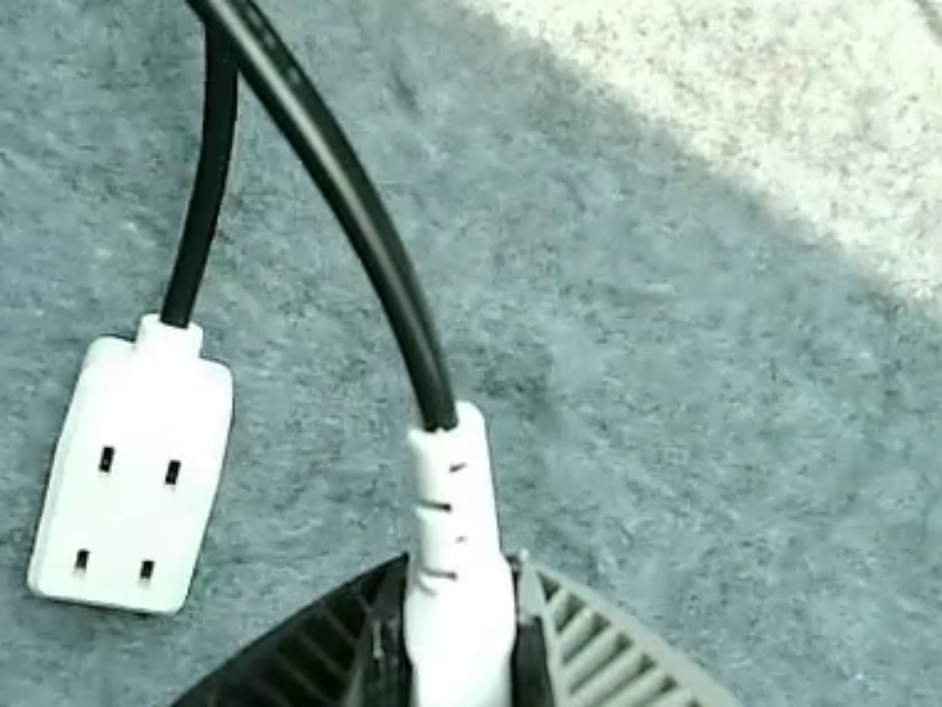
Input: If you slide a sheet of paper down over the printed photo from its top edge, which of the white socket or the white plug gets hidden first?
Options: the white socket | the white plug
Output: the white socket
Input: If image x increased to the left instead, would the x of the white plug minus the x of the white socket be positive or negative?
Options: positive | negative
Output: negative
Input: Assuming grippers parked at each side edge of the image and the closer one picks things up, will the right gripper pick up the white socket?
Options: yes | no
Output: no
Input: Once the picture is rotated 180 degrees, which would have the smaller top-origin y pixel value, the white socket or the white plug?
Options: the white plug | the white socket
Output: the white plug
